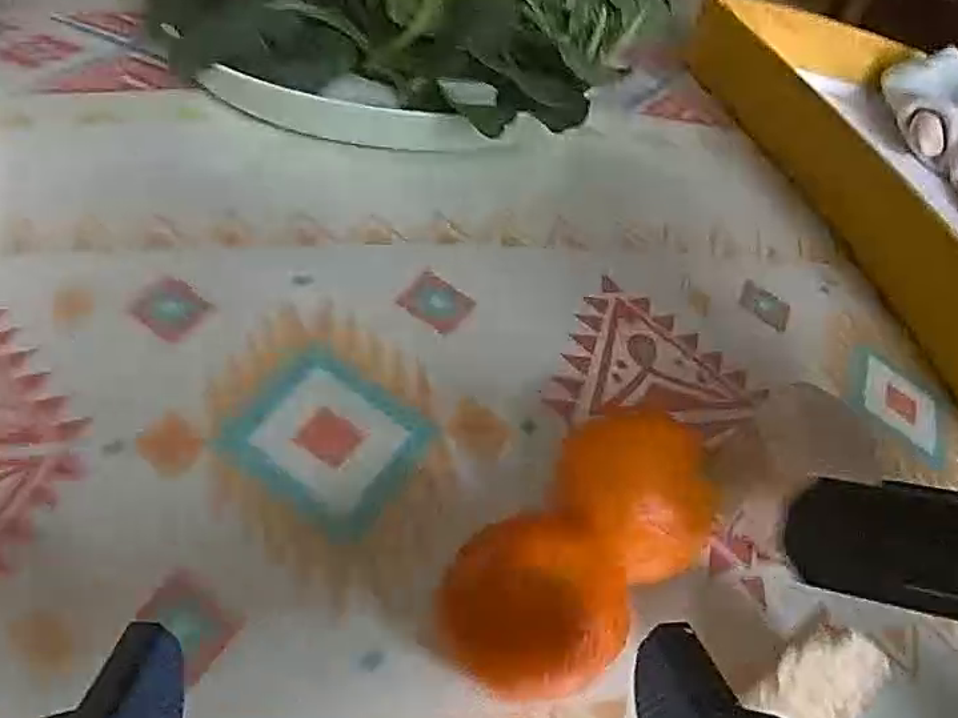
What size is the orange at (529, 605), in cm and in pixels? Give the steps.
True size ≈ 3.4 cm
Opposite edges: (467, 542), (598, 674)
Size in the image = √((598 - 467)² + (674 - 542)²) = 186 px
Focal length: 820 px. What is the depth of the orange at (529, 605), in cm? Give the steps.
Distance = focal length × true size / size in the image = 820 × 3.4 / 186 = 15.0 cm
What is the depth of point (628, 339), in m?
0.23
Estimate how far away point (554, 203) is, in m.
0.26
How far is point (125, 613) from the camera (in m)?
0.15
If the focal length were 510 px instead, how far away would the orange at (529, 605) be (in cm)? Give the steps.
Distance = focal length × true size / size in the image = 510 × 3.4 / 186 = 9.3 cm
